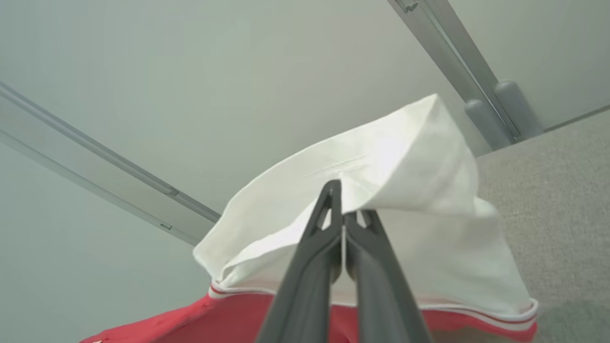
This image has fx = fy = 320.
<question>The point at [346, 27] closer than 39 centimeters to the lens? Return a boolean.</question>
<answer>False</answer>
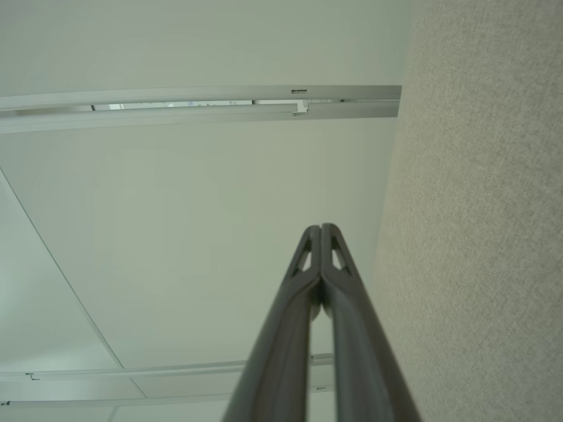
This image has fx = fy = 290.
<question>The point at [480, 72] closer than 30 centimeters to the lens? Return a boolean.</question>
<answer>True</answer>
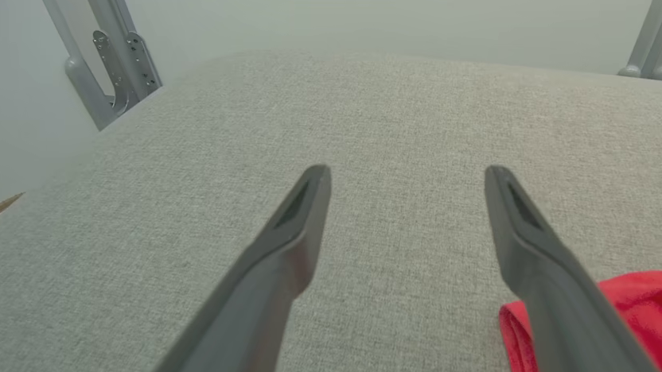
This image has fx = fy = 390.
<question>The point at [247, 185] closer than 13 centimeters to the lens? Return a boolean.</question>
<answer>False</answer>
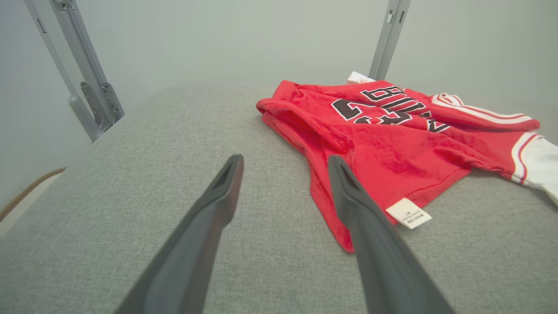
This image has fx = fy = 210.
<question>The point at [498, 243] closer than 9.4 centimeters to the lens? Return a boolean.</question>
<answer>False</answer>
